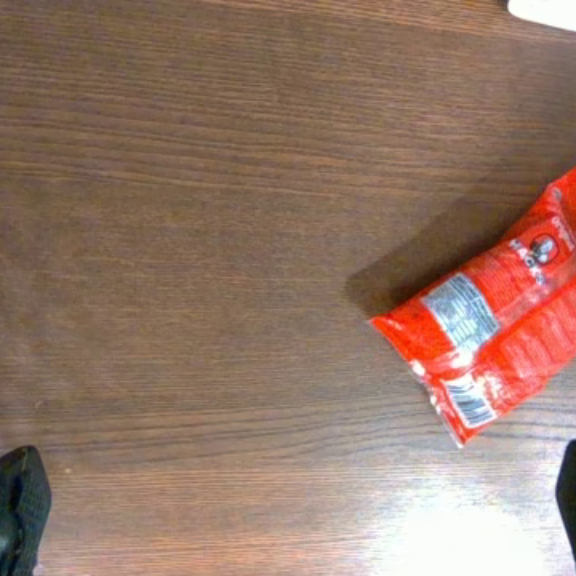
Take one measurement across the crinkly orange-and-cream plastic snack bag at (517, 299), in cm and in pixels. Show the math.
True size ~ 8.8 cm
Endpoints: (482, 254), (565, 363)
Apparent size = sqrt((565 - 482)**2 + (363 - 254)**2) = 137 px
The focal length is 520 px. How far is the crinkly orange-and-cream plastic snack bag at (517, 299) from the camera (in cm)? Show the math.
Depth = focal length * true size / apparent size = 520 * 8.8 / 137 = 33.4 cm
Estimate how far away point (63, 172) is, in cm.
29.4
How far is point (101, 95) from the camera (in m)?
0.293
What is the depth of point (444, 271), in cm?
34.4
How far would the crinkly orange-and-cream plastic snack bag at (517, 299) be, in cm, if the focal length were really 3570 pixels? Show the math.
Depth = focal length * true size / apparent size = 3570 * 8.8 / 137 = 229.3 cm
